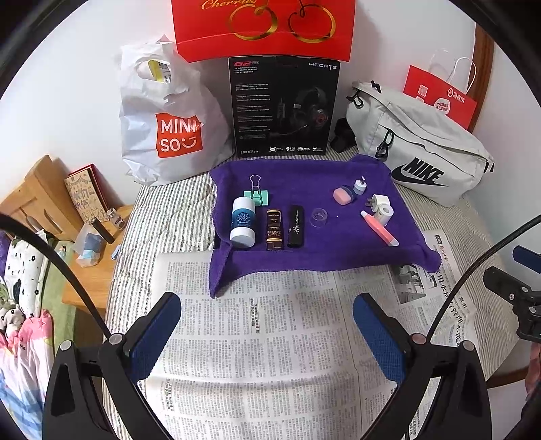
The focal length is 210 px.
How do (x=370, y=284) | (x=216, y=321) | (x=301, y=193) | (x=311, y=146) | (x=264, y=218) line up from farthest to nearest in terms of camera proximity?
(x=311, y=146), (x=301, y=193), (x=264, y=218), (x=370, y=284), (x=216, y=321)

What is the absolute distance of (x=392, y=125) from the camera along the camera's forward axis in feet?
1.054

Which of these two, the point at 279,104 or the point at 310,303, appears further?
the point at 279,104

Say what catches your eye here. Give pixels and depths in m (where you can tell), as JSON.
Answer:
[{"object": "brown box", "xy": [274, 228], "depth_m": 0.318}, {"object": "white plug", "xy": [377, 202], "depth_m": 0.332}, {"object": "purple towel", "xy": [305, 250]}, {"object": "Miniso bag", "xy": [169, 118], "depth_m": 0.286}, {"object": "clear cap", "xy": [319, 216]}, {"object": "black case", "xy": [295, 226], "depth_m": 0.319}]

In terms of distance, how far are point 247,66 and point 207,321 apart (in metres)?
0.418

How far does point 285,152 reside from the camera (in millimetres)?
448

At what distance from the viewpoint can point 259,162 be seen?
0.383 m

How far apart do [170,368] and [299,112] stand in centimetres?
48.9

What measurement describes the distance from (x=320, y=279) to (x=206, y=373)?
0.201 m

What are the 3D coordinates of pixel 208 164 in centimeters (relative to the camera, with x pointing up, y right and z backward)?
(14.8, -12.3, -40.5)

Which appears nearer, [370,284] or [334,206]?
[370,284]

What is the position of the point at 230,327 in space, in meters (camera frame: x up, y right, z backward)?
(-0.118, -0.048, -0.247)

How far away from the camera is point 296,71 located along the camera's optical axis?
293mm

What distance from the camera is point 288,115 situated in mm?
373

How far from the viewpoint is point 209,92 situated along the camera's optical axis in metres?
0.293

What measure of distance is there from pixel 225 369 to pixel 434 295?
1.113ft

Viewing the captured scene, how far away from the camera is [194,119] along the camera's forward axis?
285mm

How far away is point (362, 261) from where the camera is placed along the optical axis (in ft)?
0.910
